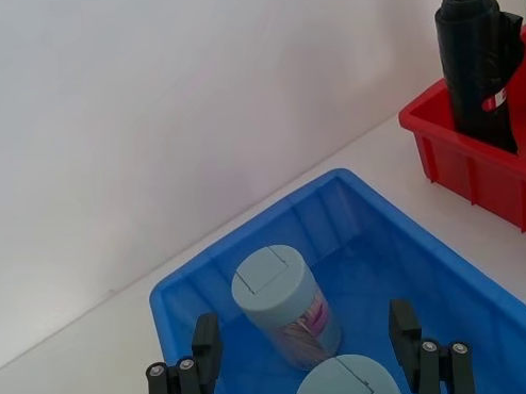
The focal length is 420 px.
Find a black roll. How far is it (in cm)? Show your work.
Location: (480, 44)
Edge pixels: (444, 73), (516, 67)
Size in the image = sqrt((516 - 444)**2 + (73 - 67)**2) = 72 px
Real size ~ 4.6 cm
Depth = focal length * real size / size in the image = 420 * 4.6 / 72 = 26.8 cm
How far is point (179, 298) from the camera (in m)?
0.304
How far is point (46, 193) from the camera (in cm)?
35.0
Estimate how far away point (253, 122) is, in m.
0.409
